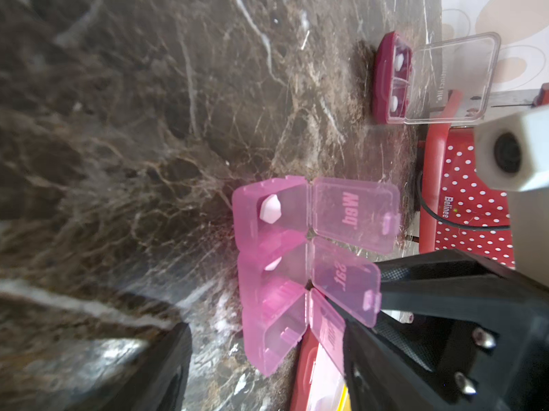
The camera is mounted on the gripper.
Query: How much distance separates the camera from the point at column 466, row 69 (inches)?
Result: 9
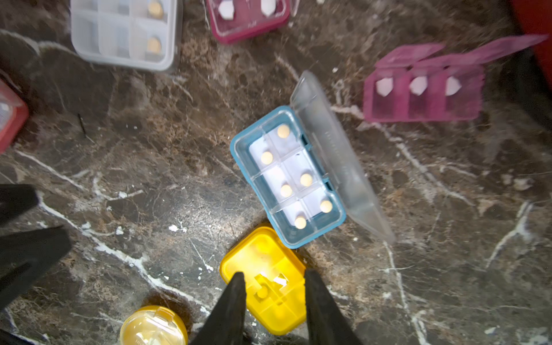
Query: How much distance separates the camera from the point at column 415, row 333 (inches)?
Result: 8
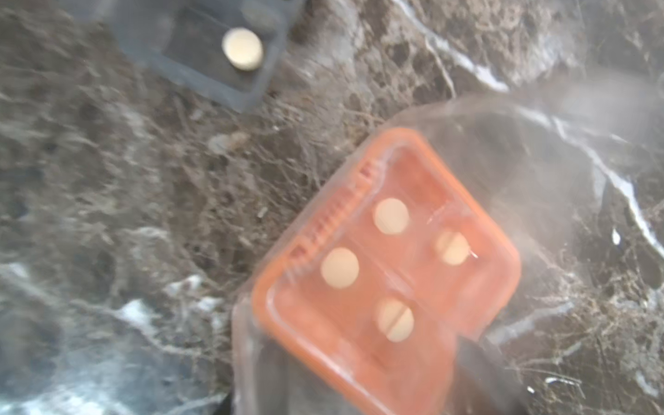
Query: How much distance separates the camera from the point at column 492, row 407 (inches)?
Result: 3
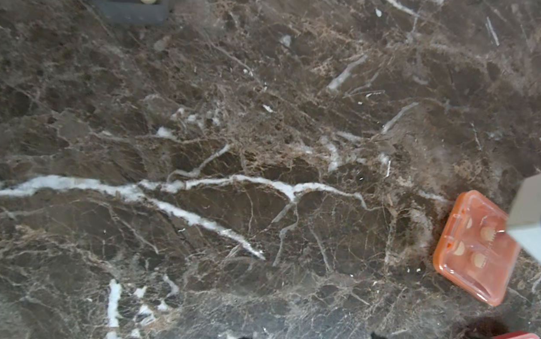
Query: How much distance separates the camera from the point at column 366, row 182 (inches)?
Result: 9
